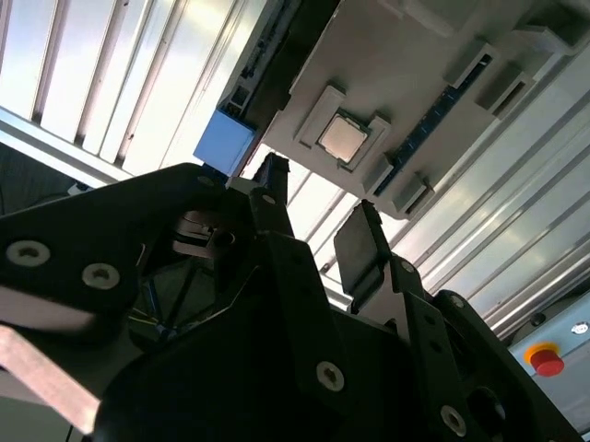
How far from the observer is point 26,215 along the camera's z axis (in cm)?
7.2

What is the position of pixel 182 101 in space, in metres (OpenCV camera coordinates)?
(-0.098, -0.103, 0.321)

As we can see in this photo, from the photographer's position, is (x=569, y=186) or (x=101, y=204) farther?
(x=569, y=186)

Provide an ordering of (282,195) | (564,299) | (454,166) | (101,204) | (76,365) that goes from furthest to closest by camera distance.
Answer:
(564,299), (454,166), (282,195), (101,204), (76,365)

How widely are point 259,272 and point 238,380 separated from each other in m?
0.03

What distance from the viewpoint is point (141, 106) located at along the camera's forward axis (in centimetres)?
32.6

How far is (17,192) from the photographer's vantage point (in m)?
1.35

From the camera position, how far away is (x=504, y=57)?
0.928 ft

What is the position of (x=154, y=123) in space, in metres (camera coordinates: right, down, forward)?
(-0.128, -0.087, 0.333)

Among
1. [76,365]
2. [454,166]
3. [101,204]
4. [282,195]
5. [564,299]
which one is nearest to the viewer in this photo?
[76,365]

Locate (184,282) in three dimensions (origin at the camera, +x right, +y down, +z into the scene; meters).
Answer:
(-0.418, 0.245, 1.400)

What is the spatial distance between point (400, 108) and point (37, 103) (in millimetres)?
325

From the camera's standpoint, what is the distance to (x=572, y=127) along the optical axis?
31.4cm

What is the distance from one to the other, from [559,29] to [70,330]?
0.34 meters

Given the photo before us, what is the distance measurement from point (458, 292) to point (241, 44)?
34.5 centimetres

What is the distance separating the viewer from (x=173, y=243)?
10.3cm

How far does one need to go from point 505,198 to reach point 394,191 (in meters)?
0.11

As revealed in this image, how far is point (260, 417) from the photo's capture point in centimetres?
6.3

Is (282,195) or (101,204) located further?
(282,195)

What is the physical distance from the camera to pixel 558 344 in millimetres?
393

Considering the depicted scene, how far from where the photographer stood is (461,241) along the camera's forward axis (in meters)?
0.38

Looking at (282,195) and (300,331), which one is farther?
(282,195)

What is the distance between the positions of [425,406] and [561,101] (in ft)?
1.10
